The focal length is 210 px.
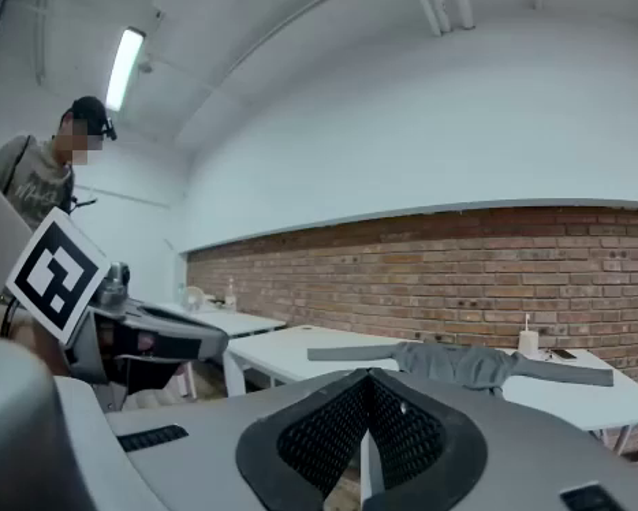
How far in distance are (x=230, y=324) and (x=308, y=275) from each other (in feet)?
2.104

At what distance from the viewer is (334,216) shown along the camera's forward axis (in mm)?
1189

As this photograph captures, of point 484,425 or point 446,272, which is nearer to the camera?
point 484,425

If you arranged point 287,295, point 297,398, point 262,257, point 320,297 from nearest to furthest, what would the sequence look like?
point 297,398, point 320,297, point 287,295, point 262,257

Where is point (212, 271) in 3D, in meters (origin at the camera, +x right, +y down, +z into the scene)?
(-1.298, 0.175, 2.471)

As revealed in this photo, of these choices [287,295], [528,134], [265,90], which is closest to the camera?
[528,134]

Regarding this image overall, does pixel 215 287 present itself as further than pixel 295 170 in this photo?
Yes

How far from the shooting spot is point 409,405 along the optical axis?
0.064 meters

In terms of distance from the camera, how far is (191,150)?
3308 millimetres

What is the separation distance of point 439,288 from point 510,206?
545 mm

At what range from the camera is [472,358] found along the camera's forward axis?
0.566 m

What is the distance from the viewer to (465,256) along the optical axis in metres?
0.825

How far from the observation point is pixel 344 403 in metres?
0.080

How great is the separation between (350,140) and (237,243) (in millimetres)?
1506

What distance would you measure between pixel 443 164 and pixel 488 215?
13.11 inches

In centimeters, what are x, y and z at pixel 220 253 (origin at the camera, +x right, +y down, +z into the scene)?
(-113.3, -3.2, 236.5)

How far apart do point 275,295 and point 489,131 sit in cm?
174.4

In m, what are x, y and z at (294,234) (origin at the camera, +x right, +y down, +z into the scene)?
(-0.187, -0.160, 1.589)

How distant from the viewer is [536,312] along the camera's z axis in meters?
0.570

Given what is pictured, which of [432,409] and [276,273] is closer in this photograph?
[432,409]

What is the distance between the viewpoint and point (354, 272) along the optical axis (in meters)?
1.213

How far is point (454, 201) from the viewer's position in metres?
0.773

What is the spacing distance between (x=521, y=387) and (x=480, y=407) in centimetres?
66.1
